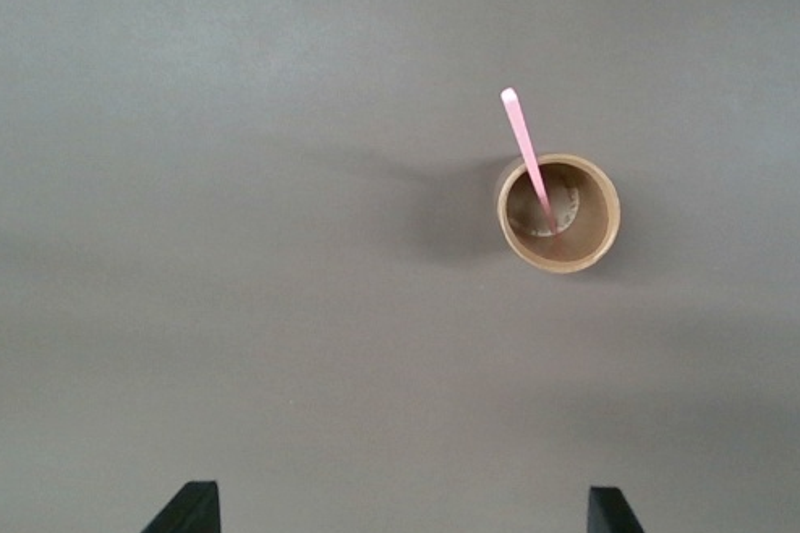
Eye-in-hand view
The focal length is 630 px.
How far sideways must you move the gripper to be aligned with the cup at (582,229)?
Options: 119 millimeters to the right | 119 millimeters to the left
119 millimeters to the right
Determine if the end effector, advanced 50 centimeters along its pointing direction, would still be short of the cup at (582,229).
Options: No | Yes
No
